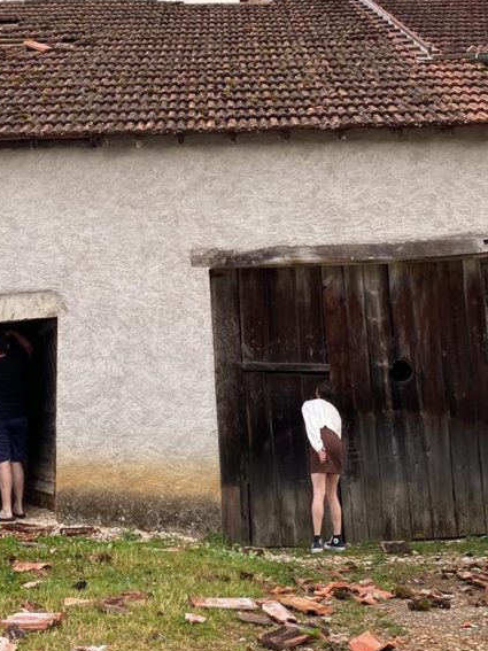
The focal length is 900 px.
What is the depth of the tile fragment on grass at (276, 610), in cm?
545.3
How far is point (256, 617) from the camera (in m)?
5.324
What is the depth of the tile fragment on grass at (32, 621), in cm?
503.9
